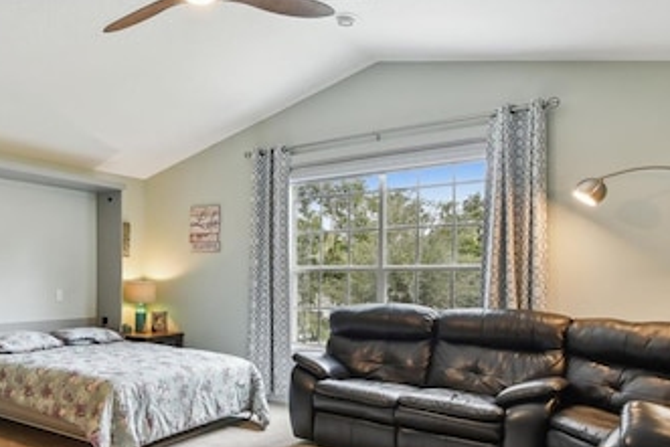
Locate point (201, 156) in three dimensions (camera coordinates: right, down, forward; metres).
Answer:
(-1.51, -0.73, 6.12)

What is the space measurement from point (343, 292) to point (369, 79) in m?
2.00

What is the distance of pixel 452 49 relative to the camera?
15.7ft

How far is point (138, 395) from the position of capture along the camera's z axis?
341 centimetres

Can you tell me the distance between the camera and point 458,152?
5.07 meters

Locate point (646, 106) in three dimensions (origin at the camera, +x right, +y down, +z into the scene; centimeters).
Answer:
(207, -77, 450)

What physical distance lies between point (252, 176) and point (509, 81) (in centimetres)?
243

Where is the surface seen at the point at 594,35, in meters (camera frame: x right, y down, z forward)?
(1.58, -1.17, 4.14)

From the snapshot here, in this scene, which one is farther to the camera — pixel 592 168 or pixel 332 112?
pixel 332 112

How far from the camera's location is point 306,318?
571 cm

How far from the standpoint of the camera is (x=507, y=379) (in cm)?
403

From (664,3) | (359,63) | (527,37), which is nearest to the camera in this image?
(664,3)

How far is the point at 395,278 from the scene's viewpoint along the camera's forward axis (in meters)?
5.37

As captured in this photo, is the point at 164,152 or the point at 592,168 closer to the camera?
the point at 592,168

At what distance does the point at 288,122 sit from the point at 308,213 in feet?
3.07

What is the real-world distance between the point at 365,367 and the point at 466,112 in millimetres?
2255

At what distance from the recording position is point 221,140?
6.03m

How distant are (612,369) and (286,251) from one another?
112 inches

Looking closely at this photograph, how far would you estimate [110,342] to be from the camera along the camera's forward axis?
16.2ft

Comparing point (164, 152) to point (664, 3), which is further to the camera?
point (164, 152)

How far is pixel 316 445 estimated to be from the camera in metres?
4.00

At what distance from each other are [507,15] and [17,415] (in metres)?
4.37

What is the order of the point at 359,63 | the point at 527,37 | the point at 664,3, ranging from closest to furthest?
the point at 664,3
the point at 527,37
the point at 359,63
